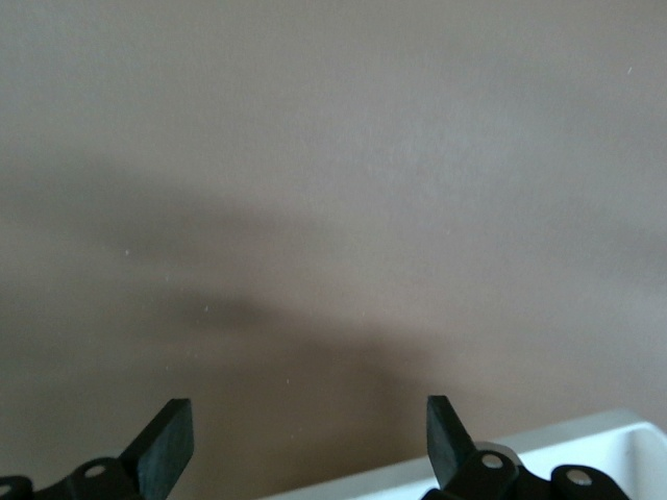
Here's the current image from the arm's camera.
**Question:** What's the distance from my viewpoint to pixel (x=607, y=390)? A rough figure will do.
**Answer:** 32 cm.

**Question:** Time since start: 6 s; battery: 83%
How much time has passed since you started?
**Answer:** 6 seconds have passed since the start.

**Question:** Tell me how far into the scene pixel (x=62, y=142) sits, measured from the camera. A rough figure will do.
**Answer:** 25 cm.

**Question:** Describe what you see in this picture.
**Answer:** Your two black gripper fingers are over a plain greyish-brown surface with soft shadows and tiny pale specks, and part of a white object with a raised rim and rounded corner shows at the bottom right.

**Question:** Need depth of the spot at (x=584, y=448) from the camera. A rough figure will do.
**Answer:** 24 cm.

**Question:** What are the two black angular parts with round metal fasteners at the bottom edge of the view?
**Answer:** They are the fingers of your gripper.

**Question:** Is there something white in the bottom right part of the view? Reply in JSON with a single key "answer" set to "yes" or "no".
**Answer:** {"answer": "yes"}

